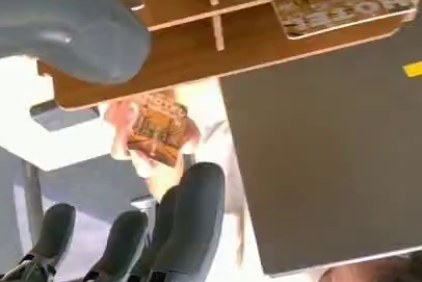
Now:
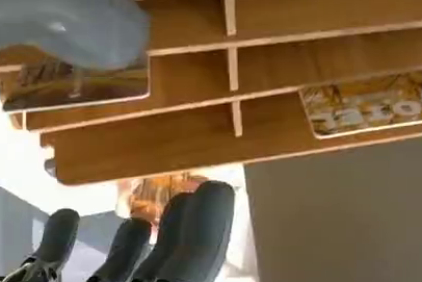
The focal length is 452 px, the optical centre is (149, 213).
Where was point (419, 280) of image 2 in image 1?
[386, 179]
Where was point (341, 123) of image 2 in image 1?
[310, 25]
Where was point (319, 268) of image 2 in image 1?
[298, 178]
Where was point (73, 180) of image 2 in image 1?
[72, 104]
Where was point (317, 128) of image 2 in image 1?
[289, 31]
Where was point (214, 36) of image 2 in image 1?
out of view
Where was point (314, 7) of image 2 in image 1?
out of view
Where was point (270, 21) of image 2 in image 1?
out of view
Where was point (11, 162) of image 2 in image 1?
out of view
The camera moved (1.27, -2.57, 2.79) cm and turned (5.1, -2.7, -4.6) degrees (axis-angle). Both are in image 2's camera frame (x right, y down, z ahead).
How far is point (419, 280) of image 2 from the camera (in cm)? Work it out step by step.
In image 1: (386, 179)
Lens distortion: small
With the camera's turn undone = (386, 179) rotated by (-5.1, 2.7, 4.6) degrees = (414, 239)
Shift in y = 239 − 280 = -41 px
Pixels from centre = 239 − 213 = 26 px
Depth = (focal length × move down − pixels from centre × move ahead) ÷ shift = (452 × (-2.57) − 26 × 2.79) ÷ (-41) = (-1161.64 − 72.54) ÷ (-41) = -1234.18 ÷ (-41) = 30.1 cm
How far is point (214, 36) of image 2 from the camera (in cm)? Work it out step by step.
In image 1: out of view, so can't triangulate
Depth ≈ 18.5 cm
